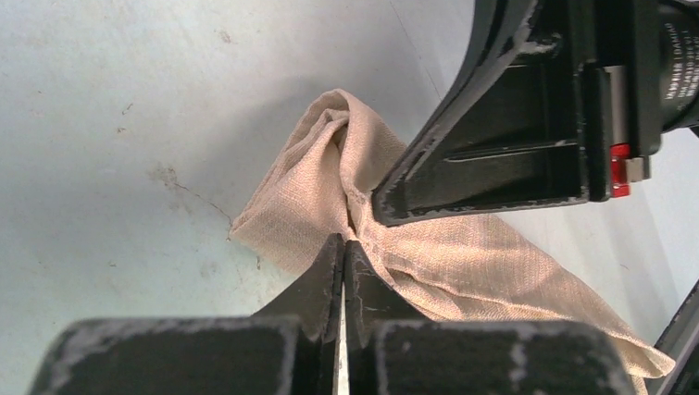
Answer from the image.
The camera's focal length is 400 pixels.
the camera and the napkin near (483, 265) less than 490 millimeters apart? Reply YES or NO. YES
please estimate depth for pixel (639, 300) 350 millimeters
Work out which of pixel (647, 314) and pixel (475, 176) is closer to the camera. pixel (475, 176)
